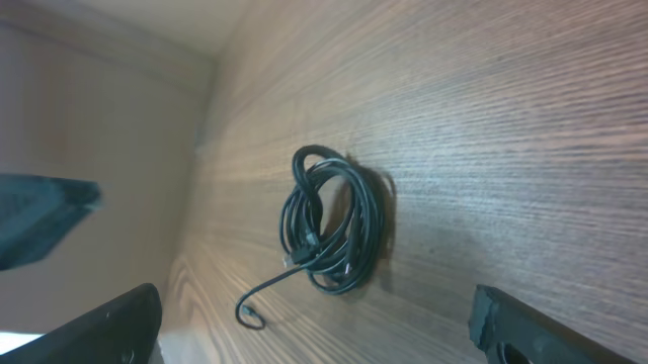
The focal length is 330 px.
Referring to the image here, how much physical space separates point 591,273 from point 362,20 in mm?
264

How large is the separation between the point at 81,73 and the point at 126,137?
0.589 feet

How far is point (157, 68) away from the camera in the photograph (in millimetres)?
882

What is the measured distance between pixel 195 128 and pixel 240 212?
0.538m

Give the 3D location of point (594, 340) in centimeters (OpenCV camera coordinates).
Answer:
(10.1, 5.9, 12.0)

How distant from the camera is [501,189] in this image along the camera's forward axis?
161 mm

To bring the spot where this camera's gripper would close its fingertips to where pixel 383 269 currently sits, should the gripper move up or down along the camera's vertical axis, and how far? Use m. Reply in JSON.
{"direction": "down", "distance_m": 0.024}

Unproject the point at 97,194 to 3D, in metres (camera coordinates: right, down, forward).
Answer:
(-0.147, 0.009, 0.215)

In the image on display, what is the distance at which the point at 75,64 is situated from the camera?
2.604ft

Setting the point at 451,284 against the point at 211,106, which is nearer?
the point at 451,284

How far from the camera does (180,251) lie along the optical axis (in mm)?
814

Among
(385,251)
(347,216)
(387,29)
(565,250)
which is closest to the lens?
(565,250)

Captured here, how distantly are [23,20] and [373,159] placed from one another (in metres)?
0.948

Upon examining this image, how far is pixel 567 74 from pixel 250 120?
452 mm

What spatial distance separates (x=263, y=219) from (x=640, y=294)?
34.4 cm

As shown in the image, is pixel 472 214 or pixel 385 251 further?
pixel 385 251

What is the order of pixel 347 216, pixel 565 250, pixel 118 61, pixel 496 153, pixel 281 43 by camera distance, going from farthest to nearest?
pixel 118 61
pixel 281 43
pixel 347 216
pixel 496 153
pixel 565 250

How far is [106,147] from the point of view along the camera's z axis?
82.0 cm

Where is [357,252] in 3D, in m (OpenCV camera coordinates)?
(0.025, 0.049, 0.224)

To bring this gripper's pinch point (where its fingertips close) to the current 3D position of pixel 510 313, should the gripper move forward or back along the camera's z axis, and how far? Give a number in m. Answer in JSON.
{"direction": "back", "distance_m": 0.017}

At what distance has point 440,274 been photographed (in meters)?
0.180

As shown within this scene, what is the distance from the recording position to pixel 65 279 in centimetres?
77.0

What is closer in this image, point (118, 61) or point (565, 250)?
point (565, 250)

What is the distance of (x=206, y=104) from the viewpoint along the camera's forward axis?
92.1 cm

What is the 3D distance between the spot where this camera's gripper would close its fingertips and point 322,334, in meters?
0.185

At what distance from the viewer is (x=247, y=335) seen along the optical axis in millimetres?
378

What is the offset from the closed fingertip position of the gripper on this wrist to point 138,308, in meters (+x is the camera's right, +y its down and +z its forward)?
(-0.046, -0.002, -0.013)
